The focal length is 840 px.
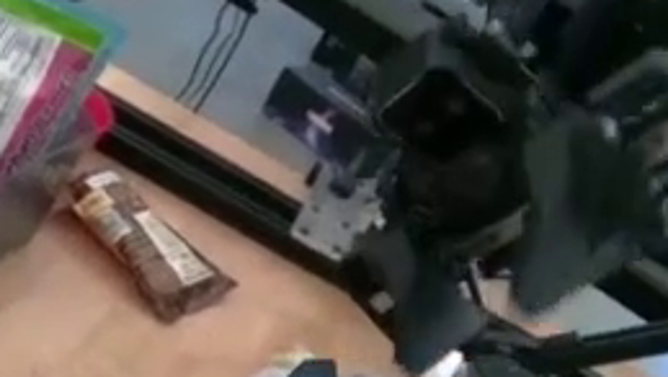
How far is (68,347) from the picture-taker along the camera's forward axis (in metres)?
0.456

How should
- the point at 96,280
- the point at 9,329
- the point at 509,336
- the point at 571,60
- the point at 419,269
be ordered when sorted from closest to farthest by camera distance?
the point at 419,269, the point at 571,60, the point at 9,329, the point at 96,280, the point at 509,336

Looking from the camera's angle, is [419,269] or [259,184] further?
[259,184]

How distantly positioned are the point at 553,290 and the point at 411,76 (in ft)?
0.374

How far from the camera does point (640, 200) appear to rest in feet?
1.003

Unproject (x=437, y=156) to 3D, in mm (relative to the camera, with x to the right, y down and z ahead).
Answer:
(45, -14, 371)

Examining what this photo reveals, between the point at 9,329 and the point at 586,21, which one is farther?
the point at 9,329

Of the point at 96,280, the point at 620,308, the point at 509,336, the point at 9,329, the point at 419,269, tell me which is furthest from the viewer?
the point at 620,308

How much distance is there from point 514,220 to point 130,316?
264 millimetres

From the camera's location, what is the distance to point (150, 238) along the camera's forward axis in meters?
0.557

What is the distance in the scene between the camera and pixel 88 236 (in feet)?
1.834

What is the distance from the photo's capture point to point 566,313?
0.874 m

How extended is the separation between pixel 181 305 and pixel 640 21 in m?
0.322

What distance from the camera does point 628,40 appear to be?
14.71 inches

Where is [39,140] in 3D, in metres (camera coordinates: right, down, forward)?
(-0.167, -0.027, 0.473)

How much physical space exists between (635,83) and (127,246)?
34.7 cm

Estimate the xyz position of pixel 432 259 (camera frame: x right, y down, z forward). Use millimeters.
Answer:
(43, 31, 364)

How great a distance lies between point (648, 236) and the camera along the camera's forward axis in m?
0.307

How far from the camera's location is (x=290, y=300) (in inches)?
24.52

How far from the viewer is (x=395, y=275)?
361mm

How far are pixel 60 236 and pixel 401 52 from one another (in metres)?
0.286

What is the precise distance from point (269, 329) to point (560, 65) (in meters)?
0.281

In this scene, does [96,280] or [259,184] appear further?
[259,184]
